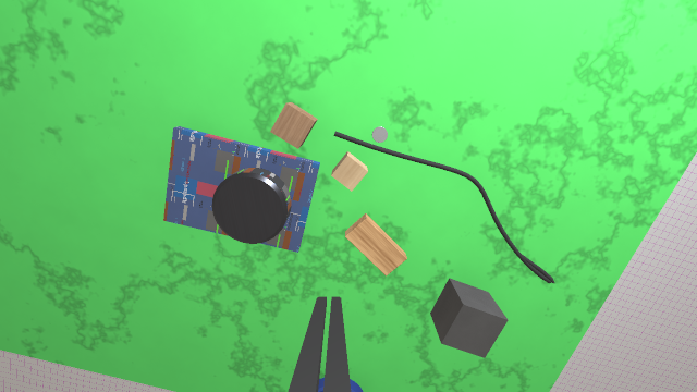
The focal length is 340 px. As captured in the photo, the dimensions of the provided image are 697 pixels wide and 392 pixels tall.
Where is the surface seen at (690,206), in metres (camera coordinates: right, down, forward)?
(1.108, 0.033, 1.088)

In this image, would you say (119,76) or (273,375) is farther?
(273,375)

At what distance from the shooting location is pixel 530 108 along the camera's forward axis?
15.37 inches

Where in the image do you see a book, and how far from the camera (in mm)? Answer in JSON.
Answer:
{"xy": [221, 161], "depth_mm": 395}

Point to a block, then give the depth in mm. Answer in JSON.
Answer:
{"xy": [349, 171], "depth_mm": 383}

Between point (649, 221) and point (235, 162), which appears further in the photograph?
point (649, 221)

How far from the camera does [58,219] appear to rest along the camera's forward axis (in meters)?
0.434

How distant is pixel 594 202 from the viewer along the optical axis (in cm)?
42.3

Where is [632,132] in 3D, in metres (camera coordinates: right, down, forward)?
(0.335, -0.075, 0.398)

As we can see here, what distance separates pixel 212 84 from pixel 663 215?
139.3cm

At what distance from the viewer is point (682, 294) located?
118.3cm

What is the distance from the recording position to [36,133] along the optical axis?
40.2 cm

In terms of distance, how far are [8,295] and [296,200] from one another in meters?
0.435

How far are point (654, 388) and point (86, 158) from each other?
1.919m

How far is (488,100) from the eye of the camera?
388mm

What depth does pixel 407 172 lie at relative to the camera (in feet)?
1.356

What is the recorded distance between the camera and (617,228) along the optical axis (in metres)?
0.433

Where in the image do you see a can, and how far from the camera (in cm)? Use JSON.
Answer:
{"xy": [252, 205], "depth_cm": 37.4}

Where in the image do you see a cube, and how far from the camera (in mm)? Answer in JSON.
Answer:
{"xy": [293, 124], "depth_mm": 362}

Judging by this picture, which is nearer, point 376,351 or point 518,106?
point 518,106

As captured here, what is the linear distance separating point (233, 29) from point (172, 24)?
6.6 cm

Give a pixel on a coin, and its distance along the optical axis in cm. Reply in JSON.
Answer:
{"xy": [379, 134], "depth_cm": 39.8}
